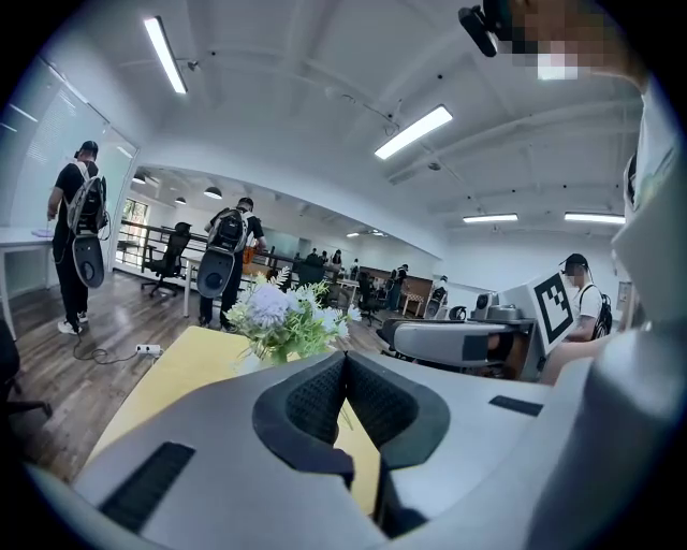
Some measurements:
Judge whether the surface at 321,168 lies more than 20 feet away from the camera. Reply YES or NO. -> NO
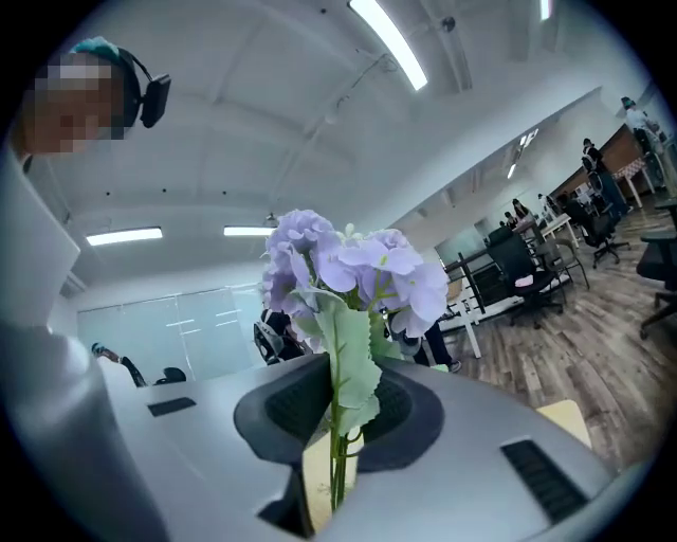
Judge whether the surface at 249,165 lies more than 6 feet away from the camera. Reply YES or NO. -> YES
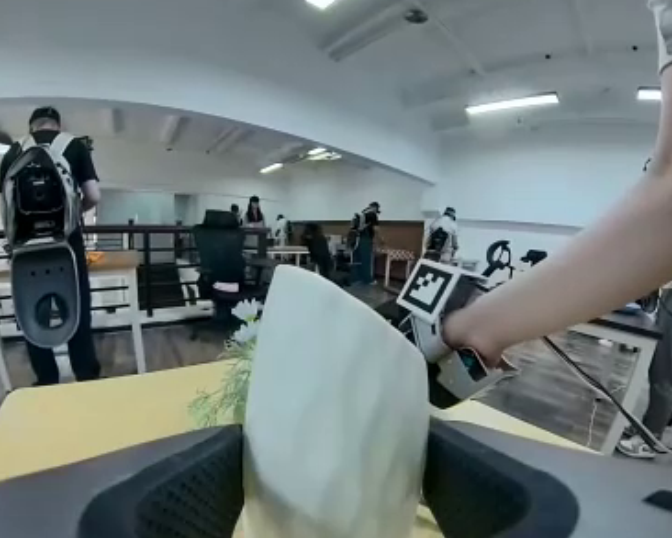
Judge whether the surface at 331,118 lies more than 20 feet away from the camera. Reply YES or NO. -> NO
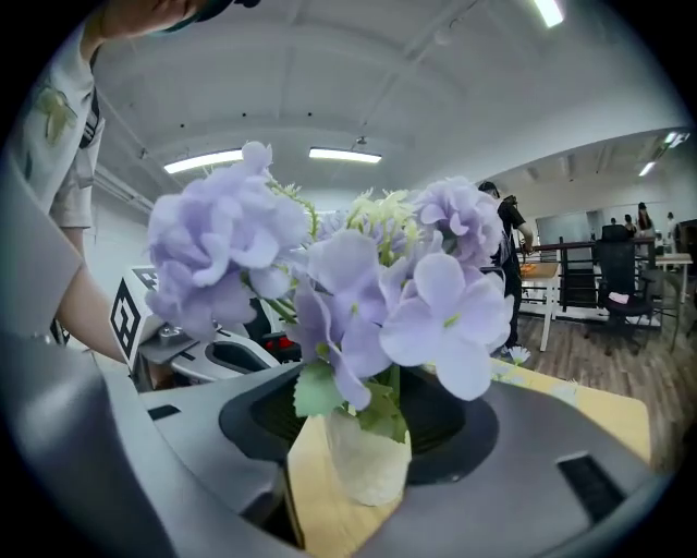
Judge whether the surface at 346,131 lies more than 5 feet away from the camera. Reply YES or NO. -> YES
